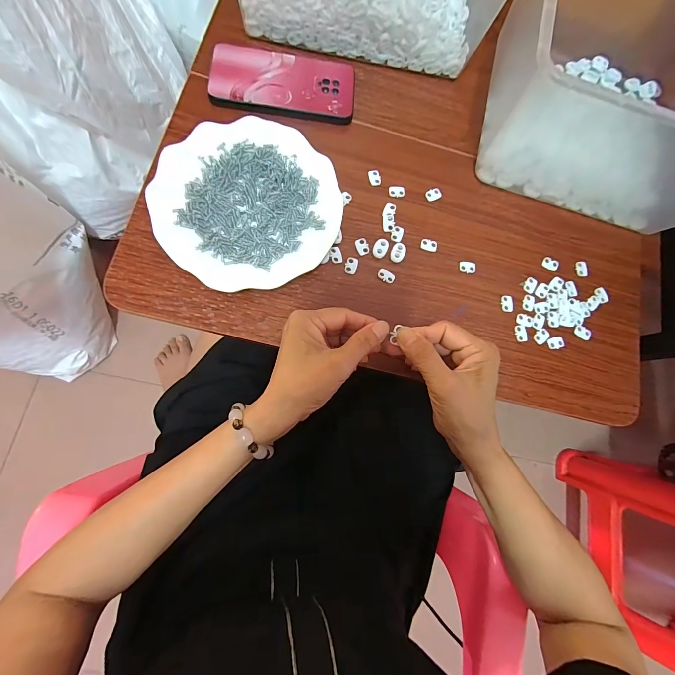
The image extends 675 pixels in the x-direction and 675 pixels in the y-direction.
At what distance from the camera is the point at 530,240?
381mm

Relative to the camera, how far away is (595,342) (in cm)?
36.5

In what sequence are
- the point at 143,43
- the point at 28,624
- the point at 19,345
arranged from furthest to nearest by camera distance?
1. the point at 19,345
2. the point at 143,43
3. the point at 28,624

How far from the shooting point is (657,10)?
417 millimetres

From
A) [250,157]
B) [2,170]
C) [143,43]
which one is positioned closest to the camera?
[250,157]

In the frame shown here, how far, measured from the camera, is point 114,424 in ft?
3.56

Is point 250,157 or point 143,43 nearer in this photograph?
point 250,157

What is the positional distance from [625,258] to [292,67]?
46.9 centimetres

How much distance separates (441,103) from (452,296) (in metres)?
0.26

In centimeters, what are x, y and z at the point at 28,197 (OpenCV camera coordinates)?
(-50.9, -23.1, 52.2)

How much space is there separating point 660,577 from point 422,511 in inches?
40.55

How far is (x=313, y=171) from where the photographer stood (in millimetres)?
342

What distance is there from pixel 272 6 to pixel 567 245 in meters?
0.43

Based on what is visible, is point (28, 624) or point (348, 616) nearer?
point (28, 624)

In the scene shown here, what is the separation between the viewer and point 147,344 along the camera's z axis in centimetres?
76.2

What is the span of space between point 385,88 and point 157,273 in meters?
0.36

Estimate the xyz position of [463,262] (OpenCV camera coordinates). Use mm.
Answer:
(144, -86, 362)

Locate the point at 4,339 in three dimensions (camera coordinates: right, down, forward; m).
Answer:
(-0.622, 0.003, 0.594)

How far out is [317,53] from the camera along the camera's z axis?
393mm

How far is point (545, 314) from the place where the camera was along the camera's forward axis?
36.2 centimetres

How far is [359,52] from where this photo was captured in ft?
1.27

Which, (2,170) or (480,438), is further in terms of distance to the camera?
(2,170)

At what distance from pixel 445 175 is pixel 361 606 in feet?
1.66
